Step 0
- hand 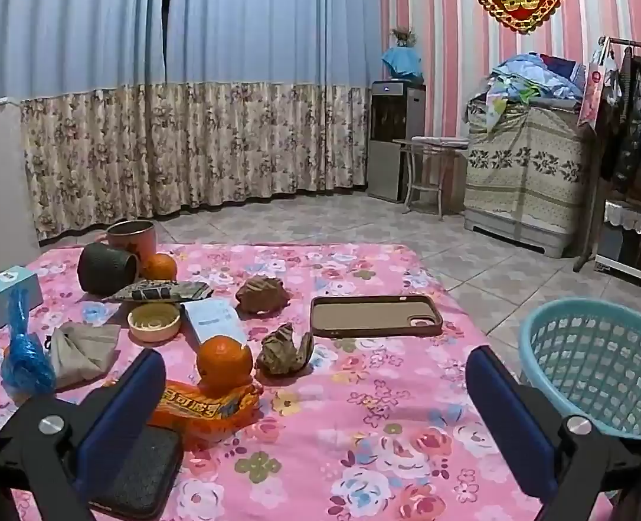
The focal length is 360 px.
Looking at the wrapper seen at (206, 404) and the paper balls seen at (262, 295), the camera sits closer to the wrapper.
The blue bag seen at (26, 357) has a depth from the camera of 23.6 cm.
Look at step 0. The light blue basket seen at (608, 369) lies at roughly 36.8 cm from the camera.
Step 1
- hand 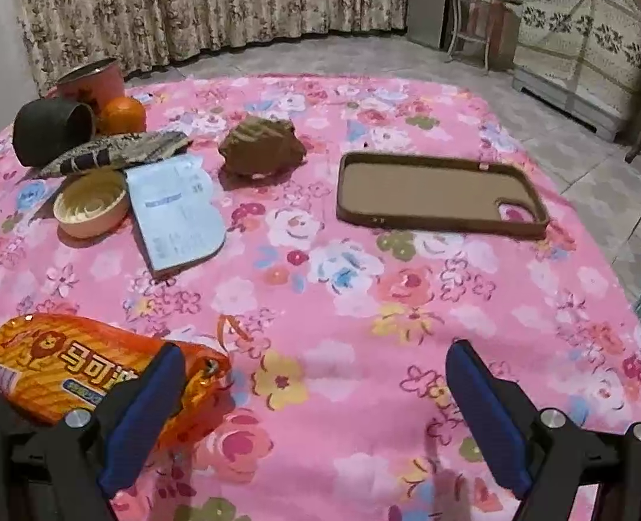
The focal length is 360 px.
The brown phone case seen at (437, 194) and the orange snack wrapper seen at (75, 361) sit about 24.0 cm from each other.
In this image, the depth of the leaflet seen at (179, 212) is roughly 20.7 cm.
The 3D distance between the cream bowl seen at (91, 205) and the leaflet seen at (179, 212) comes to 8.2 cm.
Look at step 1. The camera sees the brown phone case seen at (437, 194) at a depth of 24.2 cm.
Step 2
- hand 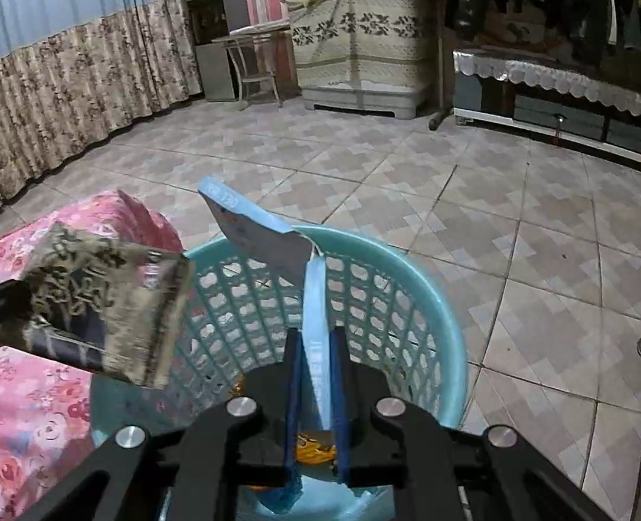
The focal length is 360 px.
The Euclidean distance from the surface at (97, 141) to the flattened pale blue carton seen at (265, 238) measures 296.4 cm.
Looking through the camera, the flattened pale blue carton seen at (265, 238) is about 16.1 cm away.
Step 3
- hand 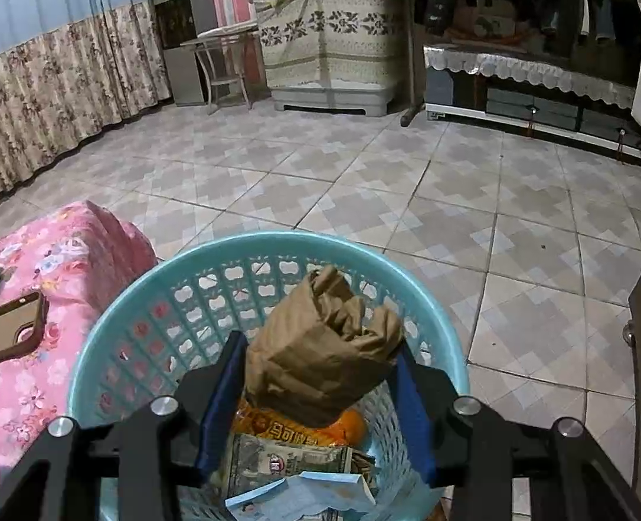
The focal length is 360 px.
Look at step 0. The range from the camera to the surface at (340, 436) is 24.7 cm.
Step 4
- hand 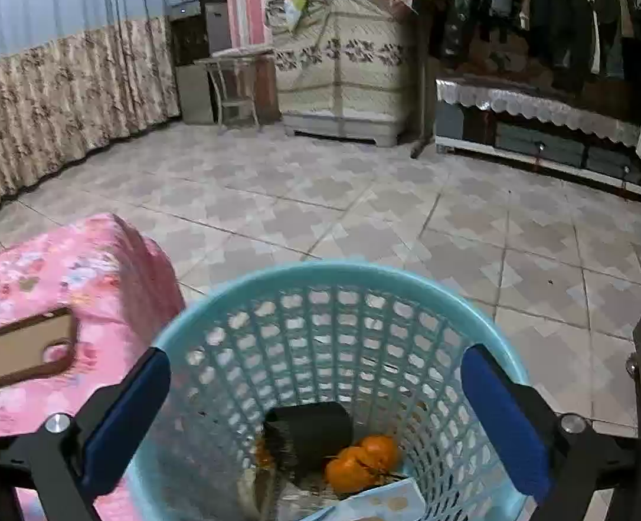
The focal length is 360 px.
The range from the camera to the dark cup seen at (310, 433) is 31.5 cm.
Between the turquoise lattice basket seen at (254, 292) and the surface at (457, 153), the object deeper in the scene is the surface at (457, 153).
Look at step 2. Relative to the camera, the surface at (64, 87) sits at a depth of 186.0 cm.
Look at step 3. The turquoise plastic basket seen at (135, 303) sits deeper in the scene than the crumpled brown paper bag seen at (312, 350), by 14.1 cm.
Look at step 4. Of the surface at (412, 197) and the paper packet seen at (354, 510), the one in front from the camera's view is the paper packet seen at (354, 510).
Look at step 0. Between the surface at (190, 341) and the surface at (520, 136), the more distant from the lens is the surface at (520, 136).
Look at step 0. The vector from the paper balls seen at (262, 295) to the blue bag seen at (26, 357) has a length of 26.8 cm.
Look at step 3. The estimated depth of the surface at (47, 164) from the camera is 200.2 cm.
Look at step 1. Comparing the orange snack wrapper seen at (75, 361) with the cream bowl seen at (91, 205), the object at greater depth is the cream bowl.
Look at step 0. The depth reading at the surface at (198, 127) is 236.2 cm.
